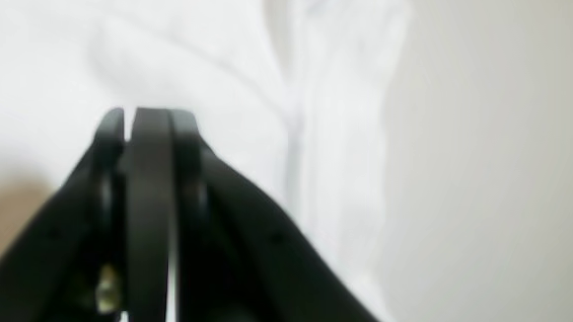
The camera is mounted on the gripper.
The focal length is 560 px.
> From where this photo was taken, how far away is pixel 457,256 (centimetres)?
Depth: 25.1 centimetres.
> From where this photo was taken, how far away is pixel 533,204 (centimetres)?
Roughly 27.8 centimetres from the viewpoint.
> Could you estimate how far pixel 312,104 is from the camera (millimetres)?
The camera is 223 millimetres from pixel 312,104.
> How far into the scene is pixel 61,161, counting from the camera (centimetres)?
Around 17.0 centimetres.
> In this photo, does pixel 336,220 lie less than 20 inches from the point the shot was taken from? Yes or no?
Yes
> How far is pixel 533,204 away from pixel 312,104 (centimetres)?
Estimated: 12.0 centimetres.
